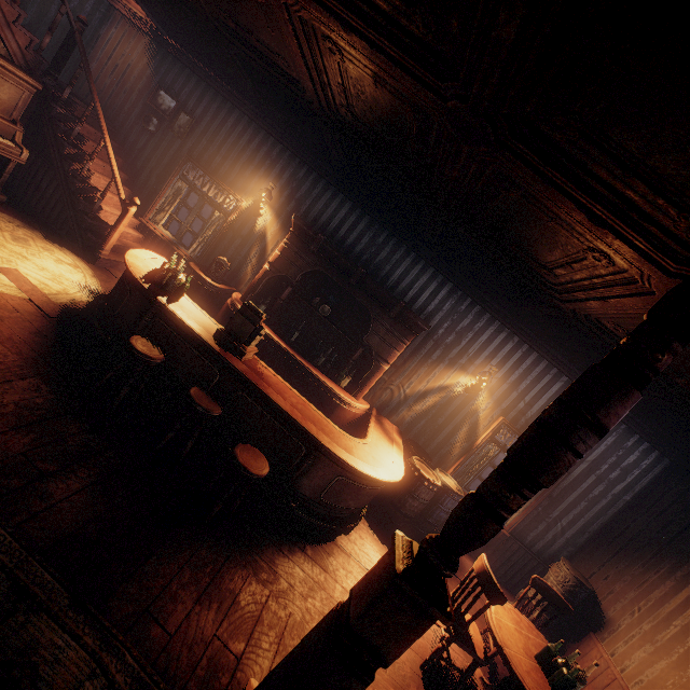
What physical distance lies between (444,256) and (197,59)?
602 centimetres

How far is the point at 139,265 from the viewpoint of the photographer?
453cm

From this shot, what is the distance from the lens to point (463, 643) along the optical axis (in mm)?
3506

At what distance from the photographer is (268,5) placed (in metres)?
2.99

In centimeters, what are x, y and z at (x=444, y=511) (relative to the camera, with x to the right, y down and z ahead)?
(167, 279, 577)

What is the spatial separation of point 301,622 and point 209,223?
6.69 meters

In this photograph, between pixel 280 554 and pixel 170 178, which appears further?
pixel 170 178

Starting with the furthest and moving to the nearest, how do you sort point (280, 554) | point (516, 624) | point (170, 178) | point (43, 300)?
point (170, 178) > point (43, 300) > point (516, 624) > point (280, 554)

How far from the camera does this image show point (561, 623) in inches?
225

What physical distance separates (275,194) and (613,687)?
9.23m

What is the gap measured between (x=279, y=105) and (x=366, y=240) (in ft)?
8.37

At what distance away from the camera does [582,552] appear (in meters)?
6.34

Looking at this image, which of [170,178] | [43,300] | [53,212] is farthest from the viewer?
[170,178]

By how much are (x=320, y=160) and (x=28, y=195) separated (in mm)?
5191

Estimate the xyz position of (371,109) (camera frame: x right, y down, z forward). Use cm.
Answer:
(25, -224, 328)

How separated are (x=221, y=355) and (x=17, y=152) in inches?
197

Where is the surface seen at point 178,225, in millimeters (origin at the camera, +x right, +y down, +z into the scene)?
(-5153, -3685, 10672)

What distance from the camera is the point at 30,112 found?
596cm

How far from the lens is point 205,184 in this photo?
271 inches

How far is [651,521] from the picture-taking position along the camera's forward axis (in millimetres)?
5715

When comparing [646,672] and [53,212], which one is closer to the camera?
[646,672]

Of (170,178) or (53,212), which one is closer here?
(53,212)

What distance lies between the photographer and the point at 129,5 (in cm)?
664
